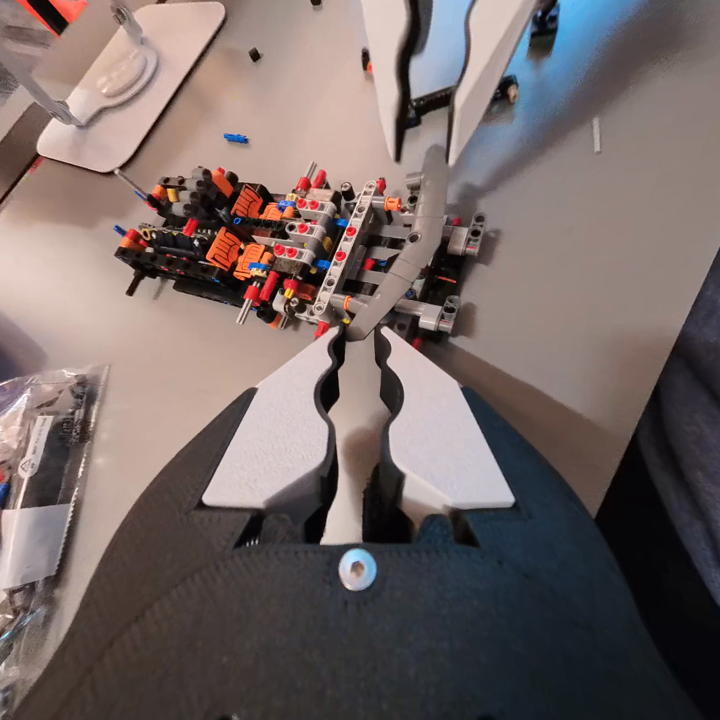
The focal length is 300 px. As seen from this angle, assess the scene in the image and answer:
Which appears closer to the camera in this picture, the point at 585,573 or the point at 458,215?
the point at 585,573

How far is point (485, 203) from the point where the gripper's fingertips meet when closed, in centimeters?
11.6

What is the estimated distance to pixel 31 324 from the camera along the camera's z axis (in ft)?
0.872

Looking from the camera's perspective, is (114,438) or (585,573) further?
(114,438)

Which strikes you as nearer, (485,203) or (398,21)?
(398,21)

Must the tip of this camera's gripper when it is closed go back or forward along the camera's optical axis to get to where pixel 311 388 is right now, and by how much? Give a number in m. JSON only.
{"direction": "back", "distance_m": 0.057}

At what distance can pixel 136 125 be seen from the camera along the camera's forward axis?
0.302 metres

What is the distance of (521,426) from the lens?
0.485 feet

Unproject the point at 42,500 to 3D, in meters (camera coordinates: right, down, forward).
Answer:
(-0.200, 0.089, 0.191)

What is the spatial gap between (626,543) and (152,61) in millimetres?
577

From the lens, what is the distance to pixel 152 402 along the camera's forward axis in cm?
20.9

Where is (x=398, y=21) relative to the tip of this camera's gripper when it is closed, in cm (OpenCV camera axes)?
(1.6, -12.5, -2.6)

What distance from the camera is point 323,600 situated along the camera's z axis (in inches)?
1.80

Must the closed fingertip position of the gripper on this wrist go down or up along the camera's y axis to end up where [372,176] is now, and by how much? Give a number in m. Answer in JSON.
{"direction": "up", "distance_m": 0.114}

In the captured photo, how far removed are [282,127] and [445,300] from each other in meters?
0.212

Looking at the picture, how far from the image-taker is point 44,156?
0.333 metres

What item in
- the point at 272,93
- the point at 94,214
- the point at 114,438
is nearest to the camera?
the point at 114,438

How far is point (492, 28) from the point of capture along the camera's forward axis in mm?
116

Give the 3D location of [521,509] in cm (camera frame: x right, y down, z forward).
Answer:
(3.3, 3.1, 6.2)

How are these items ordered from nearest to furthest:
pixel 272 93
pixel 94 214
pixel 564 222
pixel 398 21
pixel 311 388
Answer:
1. pixel 311 388
2. pixel 398 21
3. pixel 564 222
4. pixel 272 93
5. pixel 94 214

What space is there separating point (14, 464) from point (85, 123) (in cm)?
35.0

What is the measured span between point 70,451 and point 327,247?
0.724 ft

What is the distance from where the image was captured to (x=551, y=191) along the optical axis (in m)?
0.176

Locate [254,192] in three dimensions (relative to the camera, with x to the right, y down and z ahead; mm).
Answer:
(-69, -109, 198)

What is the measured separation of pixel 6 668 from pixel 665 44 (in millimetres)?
525

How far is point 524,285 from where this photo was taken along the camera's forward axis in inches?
6.52

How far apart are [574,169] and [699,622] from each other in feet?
0.830
